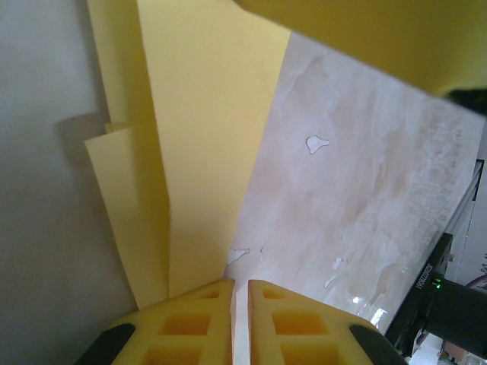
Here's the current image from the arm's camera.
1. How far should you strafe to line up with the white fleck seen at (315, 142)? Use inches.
1.1 inches right.
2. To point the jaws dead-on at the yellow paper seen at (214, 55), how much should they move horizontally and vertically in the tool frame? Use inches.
0.3 inches left / 2.7 inches up.
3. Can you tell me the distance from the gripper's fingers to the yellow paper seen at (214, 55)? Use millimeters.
About 69 millimeters.
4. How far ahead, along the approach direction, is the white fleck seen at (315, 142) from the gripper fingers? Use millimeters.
About 40 millimeters.
